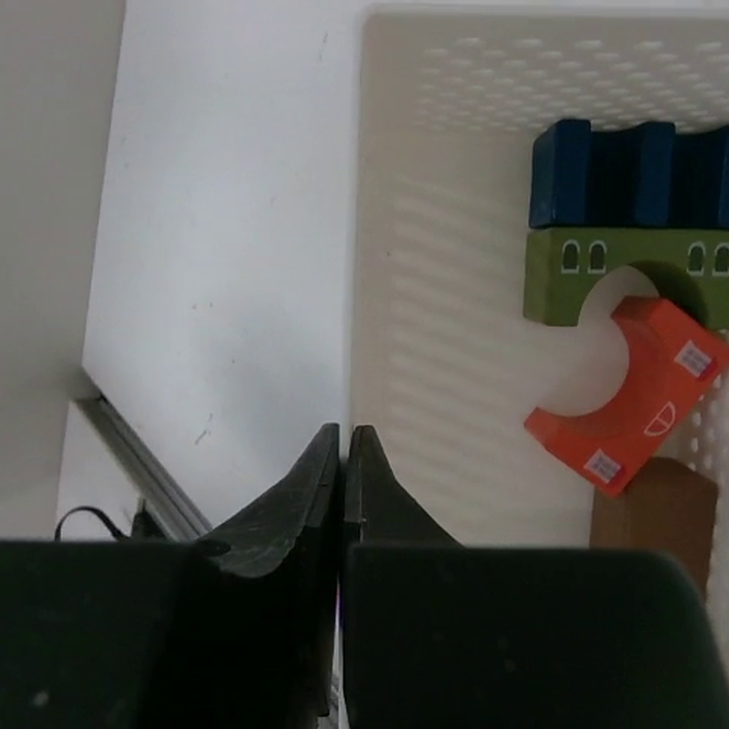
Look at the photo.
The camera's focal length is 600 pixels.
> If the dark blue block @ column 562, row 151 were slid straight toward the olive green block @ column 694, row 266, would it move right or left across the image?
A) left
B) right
B
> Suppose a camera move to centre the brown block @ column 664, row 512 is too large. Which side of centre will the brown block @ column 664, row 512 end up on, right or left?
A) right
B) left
B
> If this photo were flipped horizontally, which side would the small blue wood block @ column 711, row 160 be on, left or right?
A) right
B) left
B
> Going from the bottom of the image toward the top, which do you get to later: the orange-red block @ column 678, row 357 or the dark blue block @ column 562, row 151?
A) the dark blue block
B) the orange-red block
A
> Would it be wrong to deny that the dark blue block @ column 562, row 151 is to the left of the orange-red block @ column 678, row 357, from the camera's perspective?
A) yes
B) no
A
